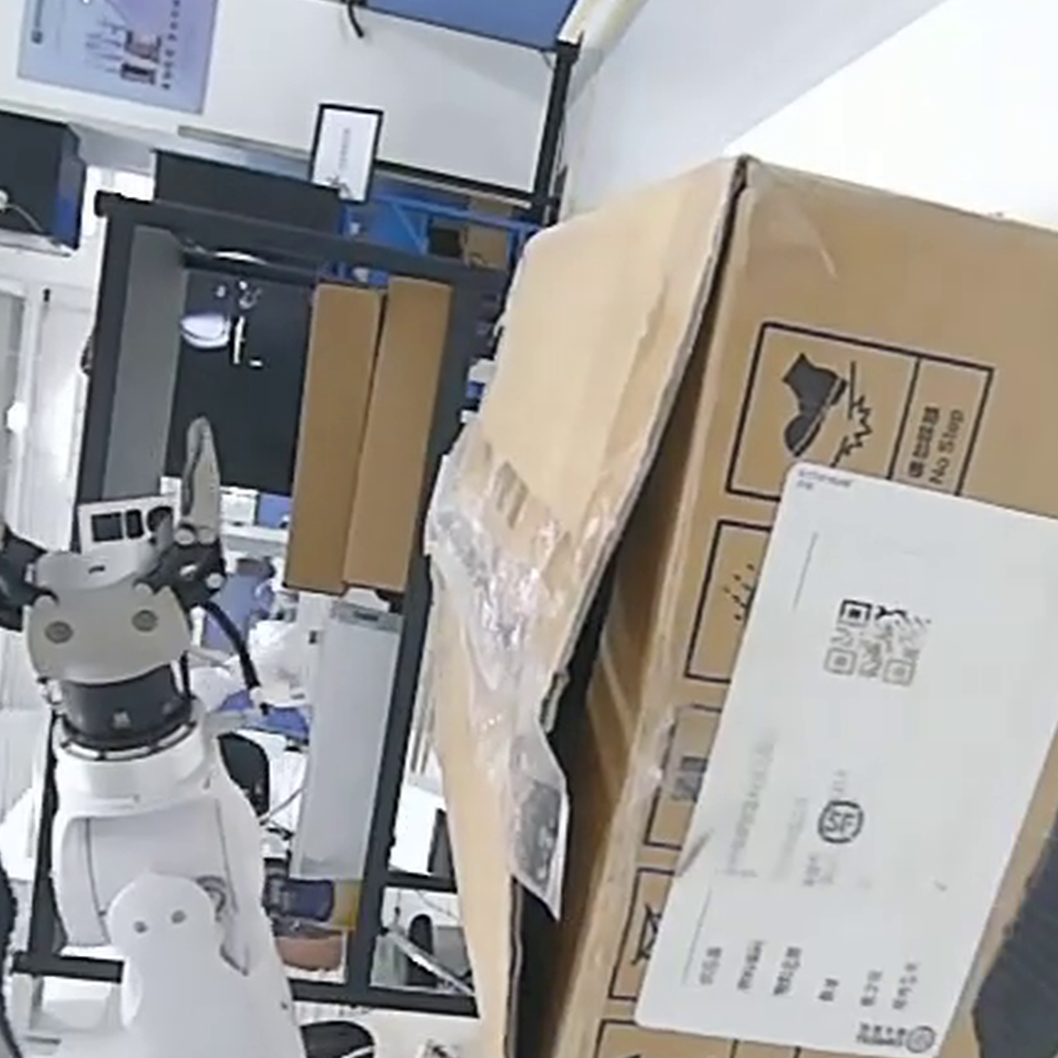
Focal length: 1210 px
the box near (720, 332) distance from lens: 22.2 centimetres
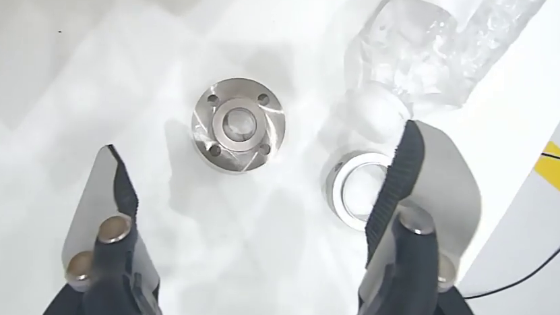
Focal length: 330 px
the small metal flanged bushing near (238, 120) distance from lens: 19.6 centimetres
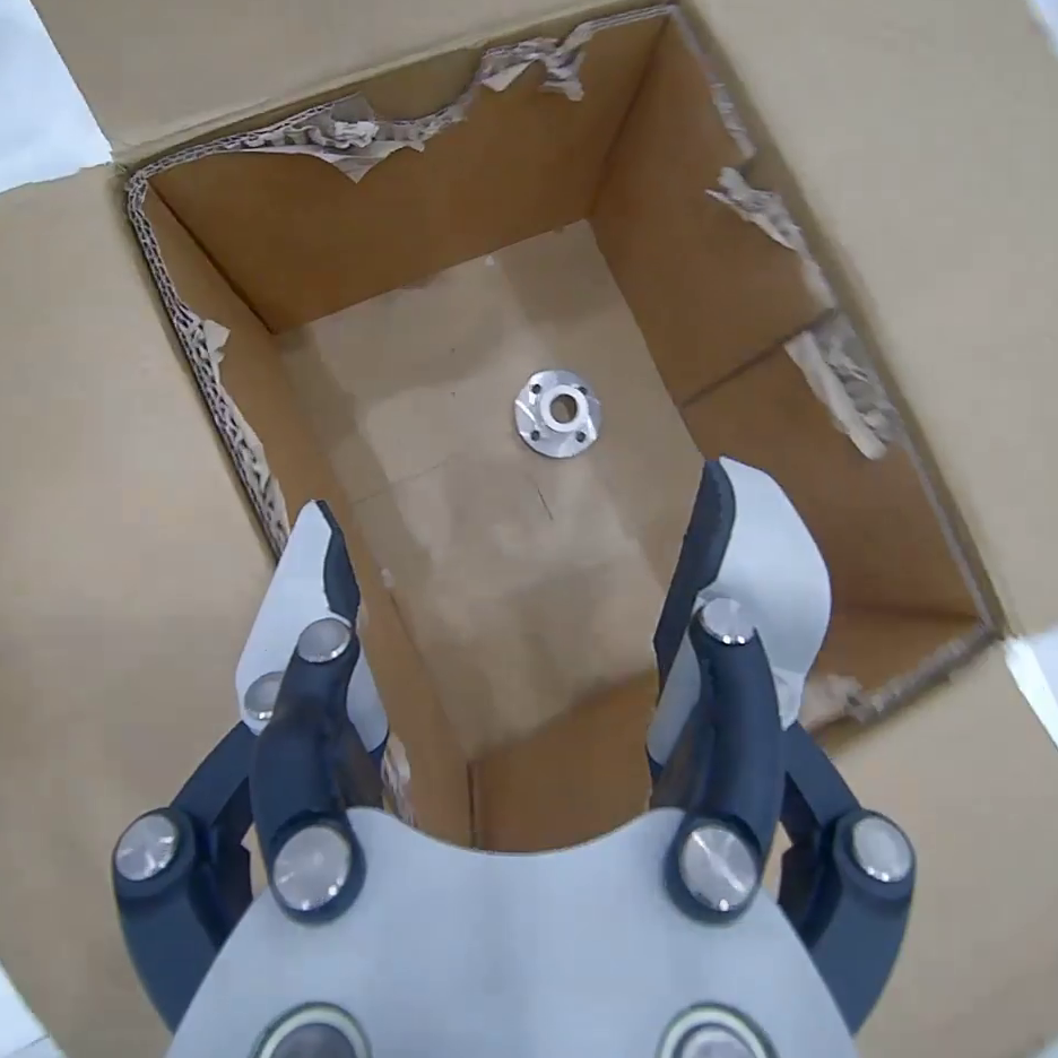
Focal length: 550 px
the small metal flanged bushing near (558, 409) distance from lens: 35.2 centimetres
